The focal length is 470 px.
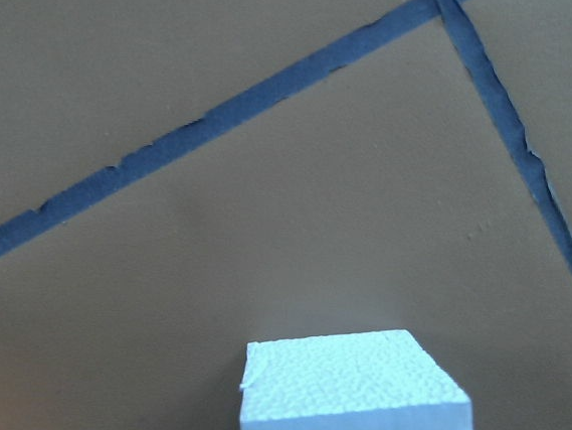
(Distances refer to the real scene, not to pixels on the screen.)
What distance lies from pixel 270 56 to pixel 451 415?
12.8 cm

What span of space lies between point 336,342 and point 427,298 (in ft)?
0.128

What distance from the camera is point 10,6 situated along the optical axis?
6.46 inches

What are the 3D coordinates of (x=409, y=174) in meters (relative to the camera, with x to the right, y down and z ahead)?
(0.046, -0.015, 0.173)

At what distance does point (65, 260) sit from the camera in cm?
17.0

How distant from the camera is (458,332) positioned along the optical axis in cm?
17.8

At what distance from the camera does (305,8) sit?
16.8 centimetres

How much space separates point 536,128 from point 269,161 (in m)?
0.100

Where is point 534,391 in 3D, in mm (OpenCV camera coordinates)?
(96, 68, 180)

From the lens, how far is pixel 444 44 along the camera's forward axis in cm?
17.1

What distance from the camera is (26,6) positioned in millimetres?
164

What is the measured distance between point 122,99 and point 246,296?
0.084 metres

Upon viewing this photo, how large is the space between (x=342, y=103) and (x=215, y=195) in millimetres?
57

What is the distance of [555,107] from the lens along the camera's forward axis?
174 millimetres

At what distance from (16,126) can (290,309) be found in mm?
119

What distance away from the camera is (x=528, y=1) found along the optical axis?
17.1 cm

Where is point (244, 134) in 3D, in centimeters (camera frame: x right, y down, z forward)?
(-1.5, -2.9, 17.0)

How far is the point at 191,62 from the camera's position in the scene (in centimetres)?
16.8
